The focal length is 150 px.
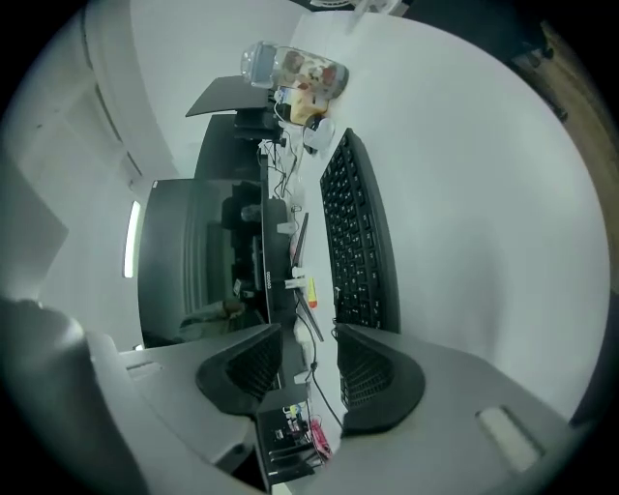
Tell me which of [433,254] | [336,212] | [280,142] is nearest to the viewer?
[433,254]

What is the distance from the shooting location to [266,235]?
1.318 feet

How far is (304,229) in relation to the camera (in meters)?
0.40

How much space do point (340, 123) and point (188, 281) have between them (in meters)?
0.48

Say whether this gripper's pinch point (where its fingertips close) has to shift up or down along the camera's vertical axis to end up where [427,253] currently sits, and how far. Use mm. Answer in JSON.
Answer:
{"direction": "up", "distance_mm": 49}

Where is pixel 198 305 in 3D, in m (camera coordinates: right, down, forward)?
(-0.272, 0.137, 0.295)

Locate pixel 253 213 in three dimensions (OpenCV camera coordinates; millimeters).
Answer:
(-163, -106, 404)

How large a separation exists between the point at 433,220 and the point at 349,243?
103 mm

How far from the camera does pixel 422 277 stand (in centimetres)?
12.1

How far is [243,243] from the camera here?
1.230 feet

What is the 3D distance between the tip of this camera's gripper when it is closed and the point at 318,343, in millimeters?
306

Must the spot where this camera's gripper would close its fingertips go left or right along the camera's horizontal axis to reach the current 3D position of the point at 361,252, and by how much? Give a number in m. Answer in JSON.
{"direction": "right", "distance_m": 0.069}

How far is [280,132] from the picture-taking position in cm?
52.2

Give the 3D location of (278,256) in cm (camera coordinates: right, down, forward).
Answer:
(-10.3, 2.4, 46.8)

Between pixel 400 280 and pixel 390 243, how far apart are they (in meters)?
0.04

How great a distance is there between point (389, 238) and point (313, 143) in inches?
8.92

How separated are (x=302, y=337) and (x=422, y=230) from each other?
39.7cm

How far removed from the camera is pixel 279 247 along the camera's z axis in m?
0.48

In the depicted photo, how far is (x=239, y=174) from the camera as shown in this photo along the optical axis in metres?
0.70

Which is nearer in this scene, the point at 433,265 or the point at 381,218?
the point at 433,265

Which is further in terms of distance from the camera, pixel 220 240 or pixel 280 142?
pixel 280 142

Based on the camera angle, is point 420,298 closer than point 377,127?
Yes

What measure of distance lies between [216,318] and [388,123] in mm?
491

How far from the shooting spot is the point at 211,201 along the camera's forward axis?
14.21 inches

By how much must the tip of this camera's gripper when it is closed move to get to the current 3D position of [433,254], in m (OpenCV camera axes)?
(0.121, -0.048, 0.004)

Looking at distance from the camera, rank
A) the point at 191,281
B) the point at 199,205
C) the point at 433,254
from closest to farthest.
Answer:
the point at 433,254
the point at 191,281
the point at 199,205

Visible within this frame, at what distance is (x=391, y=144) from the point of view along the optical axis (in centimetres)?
13.6
